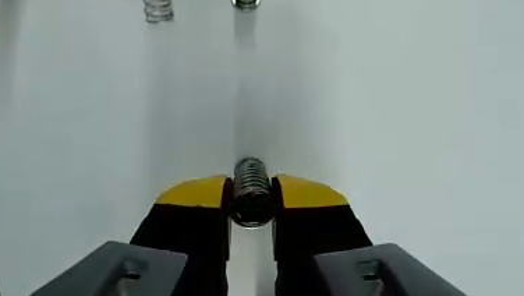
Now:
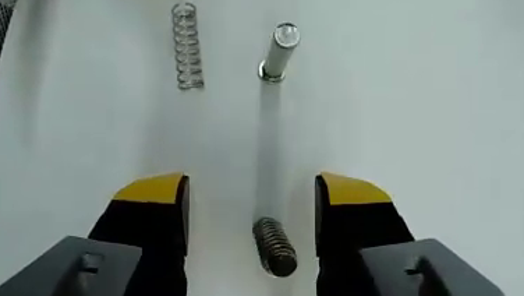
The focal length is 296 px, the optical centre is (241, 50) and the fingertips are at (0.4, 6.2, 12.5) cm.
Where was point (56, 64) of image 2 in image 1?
[30, 19]
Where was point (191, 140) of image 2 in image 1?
[161, 78]
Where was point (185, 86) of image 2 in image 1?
[153, 20]
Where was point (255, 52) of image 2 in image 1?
out of view
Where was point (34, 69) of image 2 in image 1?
[10, 26]
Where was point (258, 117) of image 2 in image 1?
[233, 49]
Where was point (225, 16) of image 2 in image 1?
out of view
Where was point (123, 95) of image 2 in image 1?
[98, 46]
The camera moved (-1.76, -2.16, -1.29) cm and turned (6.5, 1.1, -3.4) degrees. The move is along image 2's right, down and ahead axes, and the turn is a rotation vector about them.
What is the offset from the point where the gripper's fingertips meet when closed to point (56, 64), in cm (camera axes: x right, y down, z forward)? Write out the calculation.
Same point in image 1: (30, 19)
Lens distortion: too large to triangulate
Depth ≈ 17.6 cm
Right of the camera ≈ -12.8 cm
Down from the camera ≈ 1.0 cm
From the fingertips = (right, down, depth) - fingertips = (-12.8, 1.0, 17.6) - (0.4, 6.2, 12.5) = (-13.2, -5.2, 5.1) cm
Between the fingers? no
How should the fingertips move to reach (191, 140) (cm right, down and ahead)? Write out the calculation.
Same point in image 1: (161, 78)
Lens distortion: small
Corrected for the turn = (161, 78) rotated by (-6.5, -1.1, 3.4) degrees = (151, 108)
Parallax in x = 151 - 191 = -40 px
Pixels from centre = 151 - 241 = -90 px
Depth = (focal length * move right - pixels from centre * move ahead) / parallax = (296 * (-1.76) - (-90) * (-1.29)) / (-40) = (-520.96 - 116.1) / (-40) = -637.06 / (-40) = 15.9 cm
Right of the camera ≈ -2.8 cm
Down from the camera ≈ 5.0 cm
From the fingertips = (right, down, depth) - fingertips = (-2.8, 5.0, 15.9) - (0.4, 6.2, 12.5) = (-3.2, -1.2, 3.4) cm
Between the fingers? no
